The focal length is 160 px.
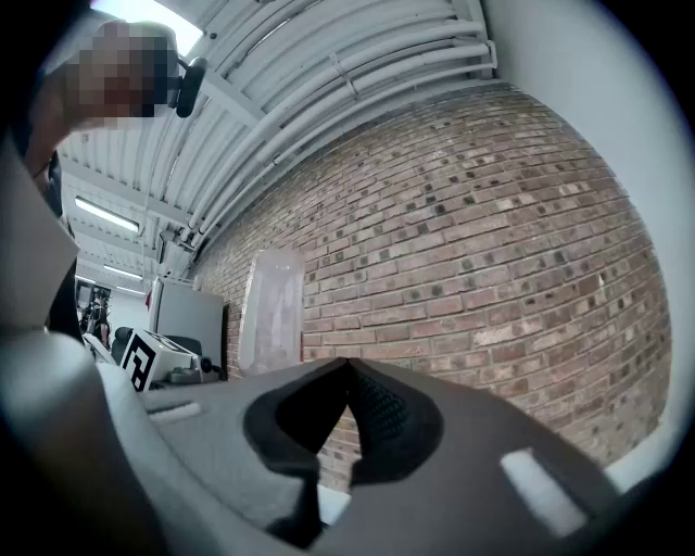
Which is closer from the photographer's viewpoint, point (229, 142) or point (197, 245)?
point (229, 142)

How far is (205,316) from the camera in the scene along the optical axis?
1058mm

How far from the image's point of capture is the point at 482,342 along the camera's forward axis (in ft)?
1.292

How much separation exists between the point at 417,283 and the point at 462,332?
0.702ft

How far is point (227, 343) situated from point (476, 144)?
2.056m

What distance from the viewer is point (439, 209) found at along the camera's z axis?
559 millimetres

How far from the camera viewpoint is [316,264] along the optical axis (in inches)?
31.51

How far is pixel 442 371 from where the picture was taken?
1.410ft

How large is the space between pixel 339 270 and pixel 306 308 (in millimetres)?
244

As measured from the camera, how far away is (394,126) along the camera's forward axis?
795 mm

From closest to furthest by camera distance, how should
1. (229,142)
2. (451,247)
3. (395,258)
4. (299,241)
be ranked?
1. (451,247)
2. (395,258)
3. (299,241)
4. (229,142)

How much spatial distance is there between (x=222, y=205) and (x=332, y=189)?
153.5cm

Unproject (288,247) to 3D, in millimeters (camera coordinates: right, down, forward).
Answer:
(-373, -182, 962)

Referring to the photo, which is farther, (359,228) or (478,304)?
(359,228)

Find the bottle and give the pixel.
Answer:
(273, 310)

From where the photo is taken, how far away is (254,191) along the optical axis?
148.3cm

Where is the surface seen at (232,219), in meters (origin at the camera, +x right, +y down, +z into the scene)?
(-1.496, -0.733, 1.792)

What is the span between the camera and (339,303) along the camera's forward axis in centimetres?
67.9
